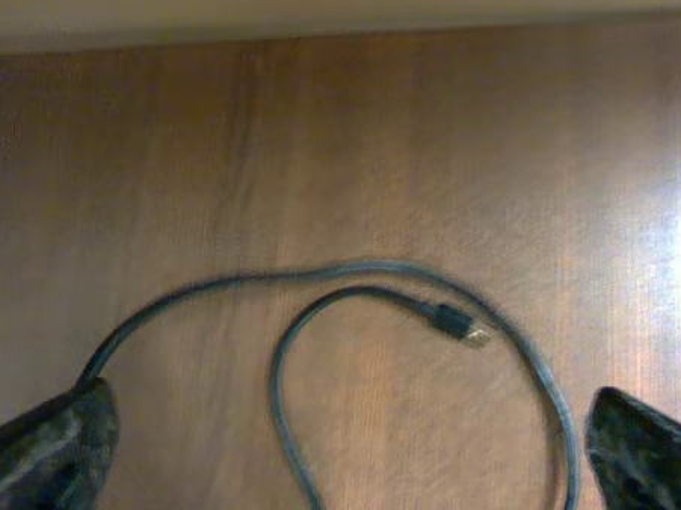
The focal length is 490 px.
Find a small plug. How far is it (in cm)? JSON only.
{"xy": [449, 320], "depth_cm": 27.4}
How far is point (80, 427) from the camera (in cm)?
8.1
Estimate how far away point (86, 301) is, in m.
0.342
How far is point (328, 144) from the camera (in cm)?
31.2
